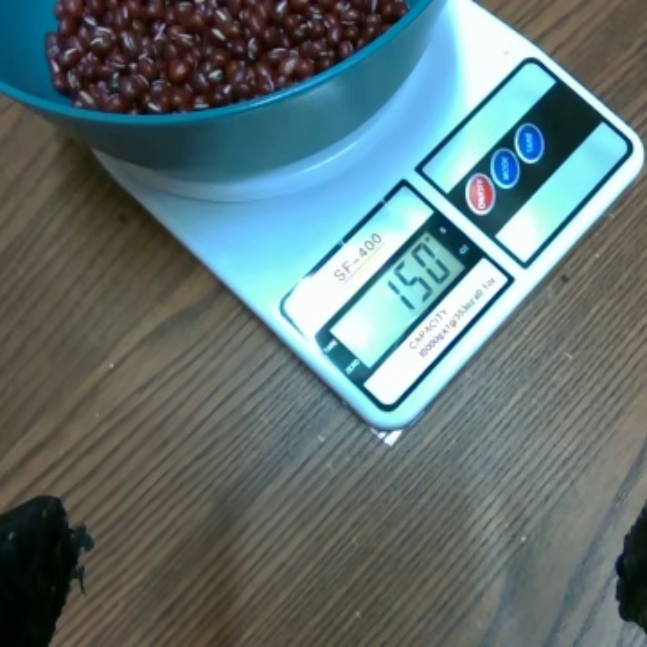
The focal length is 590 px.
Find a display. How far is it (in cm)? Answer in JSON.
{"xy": [419, 275], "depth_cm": 21.3}
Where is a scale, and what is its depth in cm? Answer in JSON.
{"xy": [383, 245], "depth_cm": 21.4}
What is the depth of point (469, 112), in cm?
22.4
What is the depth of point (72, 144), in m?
0.25
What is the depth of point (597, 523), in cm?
20.5
